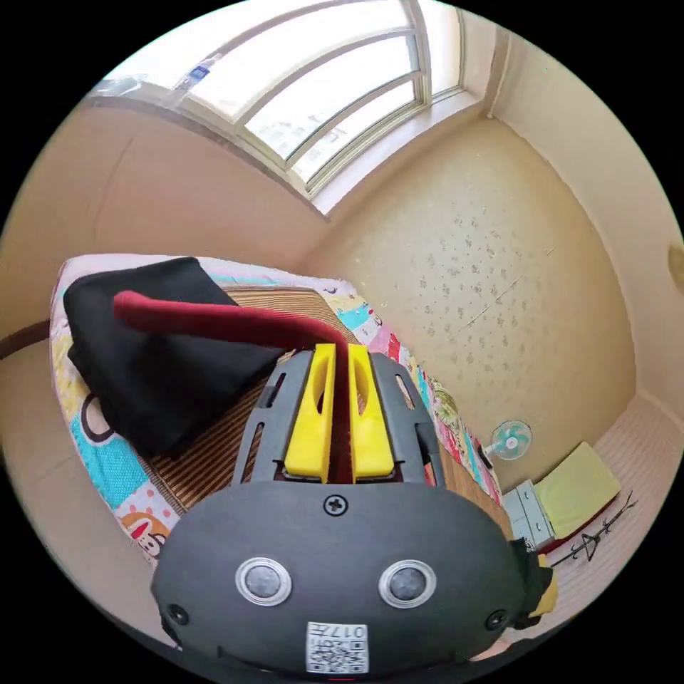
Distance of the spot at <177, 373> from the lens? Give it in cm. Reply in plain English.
Measured from the camera, the spot at <177, 373> is 23.5 cm away.
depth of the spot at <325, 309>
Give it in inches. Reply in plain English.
The camera sees the spot at <325, 309> at a depth of 37.3 in.
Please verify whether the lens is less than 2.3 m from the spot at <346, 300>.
Yep.
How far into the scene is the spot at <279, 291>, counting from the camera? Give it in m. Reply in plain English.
The distance between the lens and the spot at <279, 291> is 0.715 m.
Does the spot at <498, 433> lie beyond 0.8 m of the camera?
Yep.
